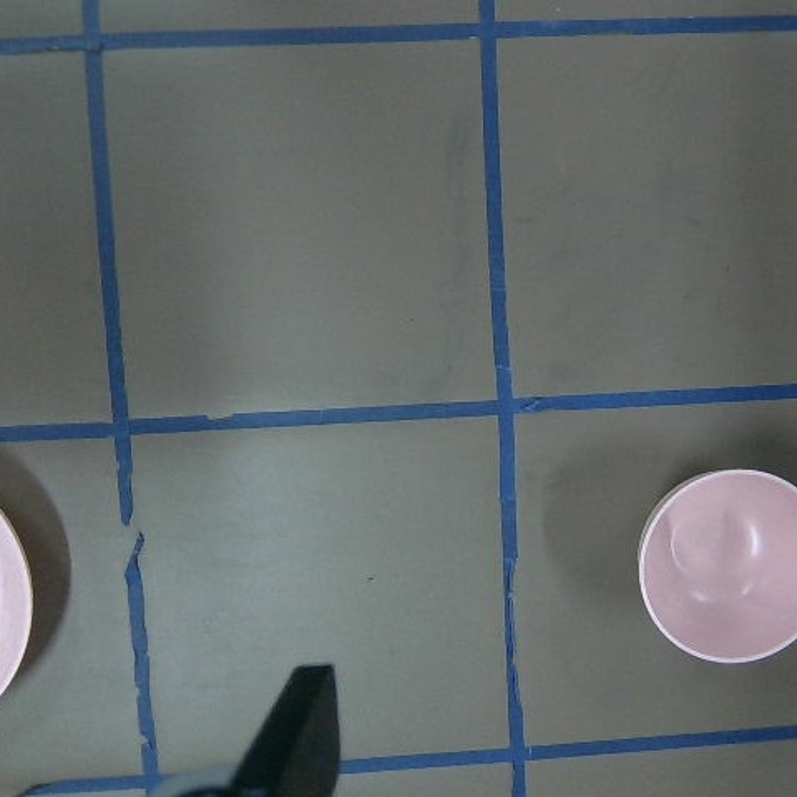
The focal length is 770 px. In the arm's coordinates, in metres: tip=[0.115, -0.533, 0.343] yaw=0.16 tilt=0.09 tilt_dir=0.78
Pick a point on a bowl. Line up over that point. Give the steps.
Bowl: pixel (736, 557)
Where the gripper would land: (496, 461)
Gap right in the image ~ 0.159 m
Gap up in the image ~ -0.069 m
Image right, in the arm's axes = (cos(yaw), sin(yaw)) = (cos(0.16), sin(0.16)) = (0.987, 0.159)
Image up, in the arm's axes = (-sin(yaw), cos(yaw)) = (-0.159, 0.987)
Move = gap right * image right + gap up * image up = 0.159 * (0.987, 0.159) + (-0.069) * (-0.159, 0.987) = (0.168, -0.043) m
Target = tip + move = (0.115, -0.533) + (0.168, -0.043) = (0.283, -0.576) m
Distance to move = sqrt(0.168**2 + (-0.043)**2) = 0.173 m
Lined up before moving (within 0.02 m)? 0.173 >= 0.02, so no
